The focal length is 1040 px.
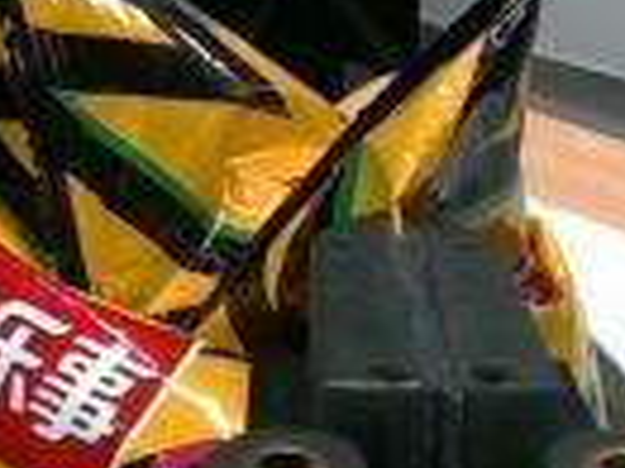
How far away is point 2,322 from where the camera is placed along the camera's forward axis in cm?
13.7

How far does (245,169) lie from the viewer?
163 mm

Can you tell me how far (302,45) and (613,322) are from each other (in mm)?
1218

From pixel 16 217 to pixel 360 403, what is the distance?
94mm

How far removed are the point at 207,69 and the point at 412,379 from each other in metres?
0.094

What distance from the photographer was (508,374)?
0.078 meters

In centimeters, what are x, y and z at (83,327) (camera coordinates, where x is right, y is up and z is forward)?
(-3.0, -1.2, 13.5)

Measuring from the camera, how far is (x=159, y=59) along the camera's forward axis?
158mm

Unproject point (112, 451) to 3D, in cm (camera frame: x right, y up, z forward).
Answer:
(-2.4, -2.6, 12.3)

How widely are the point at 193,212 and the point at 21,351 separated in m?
0.038

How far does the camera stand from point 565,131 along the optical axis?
1.826 feet

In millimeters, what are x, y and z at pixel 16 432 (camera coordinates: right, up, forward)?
(-37, -25, 130)

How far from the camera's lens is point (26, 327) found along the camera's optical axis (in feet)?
0.445

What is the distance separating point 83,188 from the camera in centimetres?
15.6

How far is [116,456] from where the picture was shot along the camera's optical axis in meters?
0.122

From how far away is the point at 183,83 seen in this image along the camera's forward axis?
0.160 m
